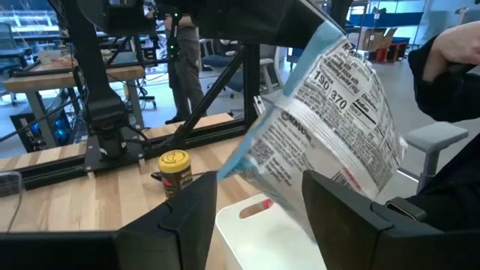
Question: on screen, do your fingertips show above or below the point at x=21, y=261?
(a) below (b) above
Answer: b

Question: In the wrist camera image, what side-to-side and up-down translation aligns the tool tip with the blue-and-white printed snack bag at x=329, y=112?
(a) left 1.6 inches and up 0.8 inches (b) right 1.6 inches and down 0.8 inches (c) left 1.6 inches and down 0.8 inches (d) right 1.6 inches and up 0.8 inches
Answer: d

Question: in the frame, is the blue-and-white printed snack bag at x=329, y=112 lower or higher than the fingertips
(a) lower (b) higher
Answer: b

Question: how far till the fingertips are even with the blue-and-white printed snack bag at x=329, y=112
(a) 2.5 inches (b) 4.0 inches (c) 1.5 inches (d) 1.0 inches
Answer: c

